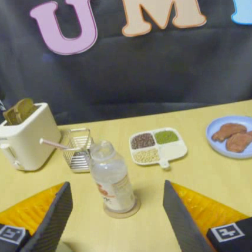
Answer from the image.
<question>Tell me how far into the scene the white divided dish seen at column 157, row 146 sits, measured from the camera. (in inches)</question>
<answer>21.3 in</answer>
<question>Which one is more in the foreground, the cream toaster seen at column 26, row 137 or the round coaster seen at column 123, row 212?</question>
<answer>the round coaster</answer>
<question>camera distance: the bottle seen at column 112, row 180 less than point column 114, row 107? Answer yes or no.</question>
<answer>yes</answer>
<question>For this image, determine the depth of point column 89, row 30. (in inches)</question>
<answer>26.8 in</answer>
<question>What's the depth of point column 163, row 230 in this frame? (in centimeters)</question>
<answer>31.9 cm</answer>
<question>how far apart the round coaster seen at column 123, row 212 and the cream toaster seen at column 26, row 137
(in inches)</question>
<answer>13.8 in</answer>
